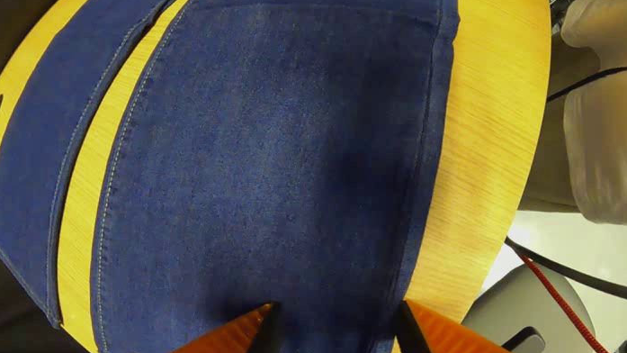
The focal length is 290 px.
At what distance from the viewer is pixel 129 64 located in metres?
0.175

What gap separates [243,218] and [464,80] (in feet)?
0.452

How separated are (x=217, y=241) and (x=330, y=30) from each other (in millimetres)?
139

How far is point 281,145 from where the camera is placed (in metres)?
0.133

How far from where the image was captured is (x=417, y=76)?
131 millimetres

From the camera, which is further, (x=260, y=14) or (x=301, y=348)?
(x=260, y=14)

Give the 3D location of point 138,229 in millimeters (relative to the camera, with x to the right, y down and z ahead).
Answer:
(-100, 31, 139)

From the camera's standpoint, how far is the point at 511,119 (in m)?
0.125

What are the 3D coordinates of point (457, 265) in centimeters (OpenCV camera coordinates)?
(6.8, 4.8, 11.9)

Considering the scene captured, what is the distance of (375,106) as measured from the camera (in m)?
0.130

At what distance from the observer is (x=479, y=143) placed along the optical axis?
12.5 centimetres

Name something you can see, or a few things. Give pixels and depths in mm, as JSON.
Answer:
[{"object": "yellow wooden table", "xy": [496, 99], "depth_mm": 127}]

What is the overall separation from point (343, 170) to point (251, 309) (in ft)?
0.286

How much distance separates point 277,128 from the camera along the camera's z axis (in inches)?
5.31

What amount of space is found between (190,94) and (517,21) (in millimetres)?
218

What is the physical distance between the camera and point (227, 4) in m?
0.157
